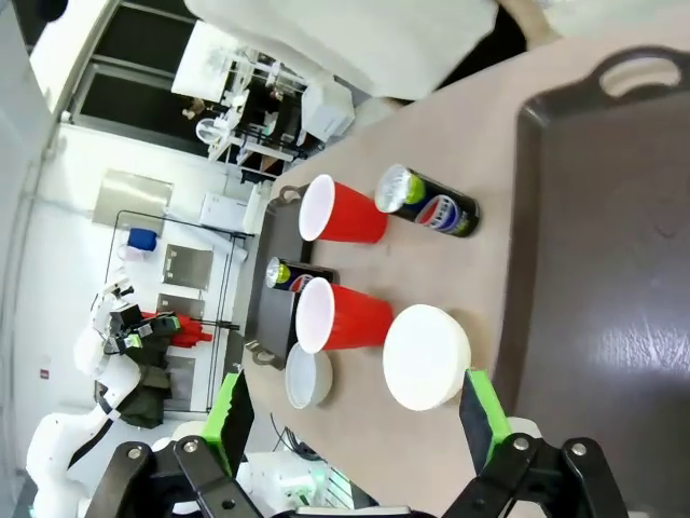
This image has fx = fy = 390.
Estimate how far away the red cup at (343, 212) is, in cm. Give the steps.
Actual size ≈ 7.7 cm
Edges: (342, 240), (344, 185)
Apparent size = √((344 − 342)² + (240 − 185)²) = 55 px
Distance from the camera = focal length × actual size / apparent size = 390 × 7.7 / 55 = 54.6 cm
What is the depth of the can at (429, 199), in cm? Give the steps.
Actual size ≈ 4.6 cm
Edges: (421, 224), (436, 181)
Apparent size = √((436 − 421)² + (224 − 181)²) = 46 px
Distance from the camera = focal length × actual size / apparent size = 390 × 4.6 / 46 = 39.0 cm
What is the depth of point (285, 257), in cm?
84.9
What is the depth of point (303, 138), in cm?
320.0
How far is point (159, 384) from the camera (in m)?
3.92
